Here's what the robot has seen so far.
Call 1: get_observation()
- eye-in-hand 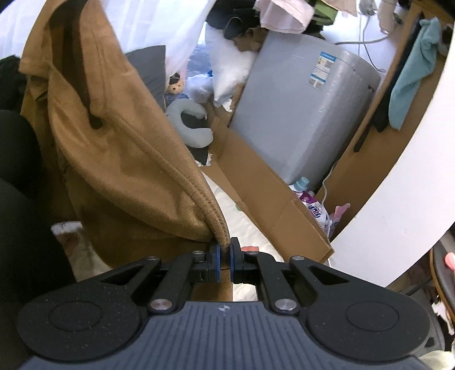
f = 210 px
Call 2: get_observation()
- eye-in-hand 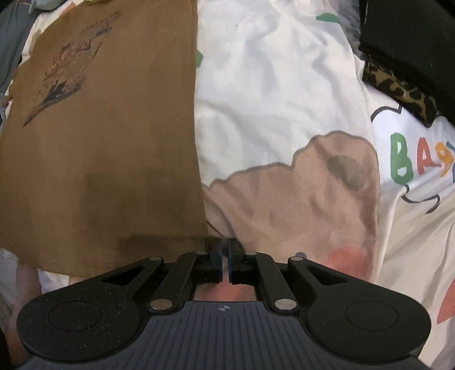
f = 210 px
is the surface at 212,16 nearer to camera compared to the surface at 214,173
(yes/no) No
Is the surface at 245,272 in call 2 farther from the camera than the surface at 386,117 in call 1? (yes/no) No
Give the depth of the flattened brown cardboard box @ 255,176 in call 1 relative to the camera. 88.3 cm
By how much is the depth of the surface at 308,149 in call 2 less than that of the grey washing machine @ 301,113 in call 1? 56.7 cm
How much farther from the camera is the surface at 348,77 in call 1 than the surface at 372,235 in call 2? 45.3 cm
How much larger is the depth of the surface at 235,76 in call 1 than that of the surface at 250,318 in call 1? 86.0 cm
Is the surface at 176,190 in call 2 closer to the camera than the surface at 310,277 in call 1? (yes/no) No
